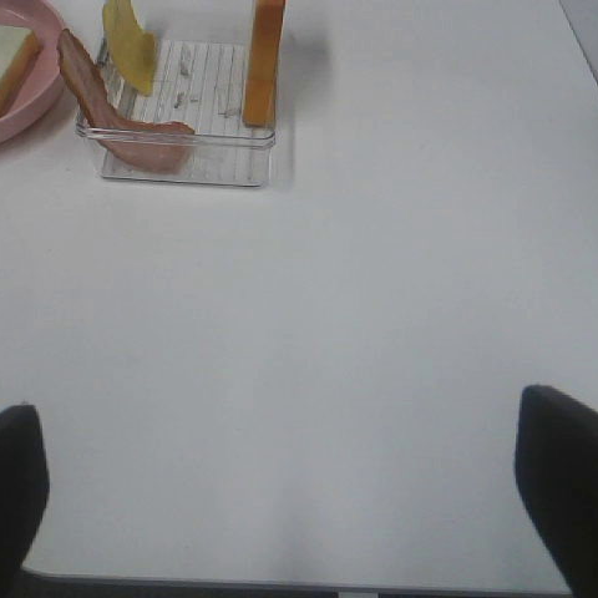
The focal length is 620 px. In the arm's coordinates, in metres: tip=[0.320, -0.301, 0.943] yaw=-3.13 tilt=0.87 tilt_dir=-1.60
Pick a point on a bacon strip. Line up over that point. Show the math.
Bacon strip: at (163, 158)
Going straight down, the gripper lands at: (239, 550)
Gap right in the picture ≈ -0.058 m
Gap up in the picture ≈ 0.253 m
Picture right, in the arm's axes = (cos(yaw), sin(yaw)) = (cos(-3.13), sin(-3.13)) = (-1.000, -0.012)
Picture up, in the arm's axes = (-sin(yaw), cos(yaw)) = (0.012, -1.000)
Move = gap right × picture right + gap up × picture up = -0.058 × (-1.000, -0.012) + 0.253 × (0.012, -1.000) = (0.061, -0.252) m
Target = tip + move = (0.320, -0.301) + (0.061, -0.252) = (0.381, -0.553) m
Length of the move = √(0.061² + (-0.252)²) = 0.259 m
Lined up to begin with (within 0.02 m)? 0.259 ≥ 0.02, so no
